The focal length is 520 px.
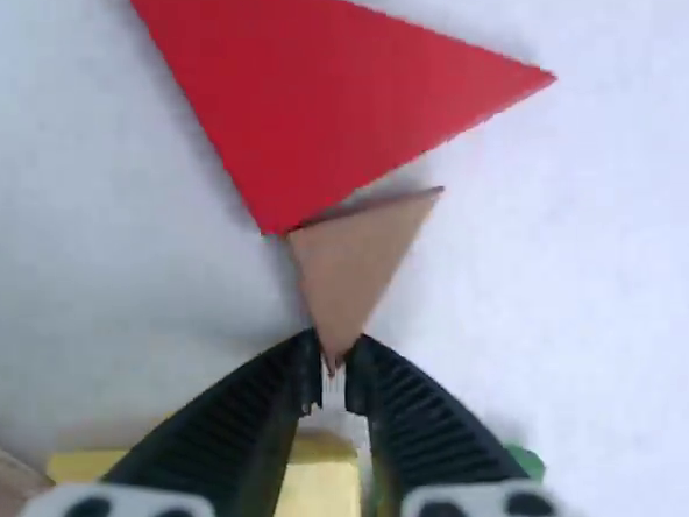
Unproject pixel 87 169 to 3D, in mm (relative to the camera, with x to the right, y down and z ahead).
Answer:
(-52, -18, 108)

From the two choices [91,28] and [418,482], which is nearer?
[418,482]

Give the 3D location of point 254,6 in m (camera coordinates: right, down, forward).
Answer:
(-0.017, -0.048, 0.101)

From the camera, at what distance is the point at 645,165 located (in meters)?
0.117

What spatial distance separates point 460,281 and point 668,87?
61mm

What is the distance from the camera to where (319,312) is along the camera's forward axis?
4.47 inches

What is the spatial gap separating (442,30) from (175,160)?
6.1cm

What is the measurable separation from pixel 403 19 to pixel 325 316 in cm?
6.4

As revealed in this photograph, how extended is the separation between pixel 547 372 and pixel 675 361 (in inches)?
1.25

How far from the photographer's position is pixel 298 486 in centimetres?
11.9

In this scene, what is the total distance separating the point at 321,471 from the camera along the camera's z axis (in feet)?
0.389

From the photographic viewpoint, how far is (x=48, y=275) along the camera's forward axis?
0.367 ft

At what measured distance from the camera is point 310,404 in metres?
0.117

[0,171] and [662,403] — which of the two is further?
[662,403]

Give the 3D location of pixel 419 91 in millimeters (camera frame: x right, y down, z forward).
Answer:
(15, -34, 106)

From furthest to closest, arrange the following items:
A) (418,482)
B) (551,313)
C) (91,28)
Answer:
(551,313)
(91,28)
(418,482)

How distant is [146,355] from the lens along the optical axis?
4.61 inches

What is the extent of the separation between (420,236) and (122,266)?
0.065m

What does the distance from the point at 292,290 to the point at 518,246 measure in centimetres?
5.2

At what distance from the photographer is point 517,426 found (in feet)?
0.421

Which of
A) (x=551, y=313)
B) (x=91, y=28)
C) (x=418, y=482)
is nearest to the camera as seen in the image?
(x=418, y=482)

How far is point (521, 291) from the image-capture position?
0.398ft
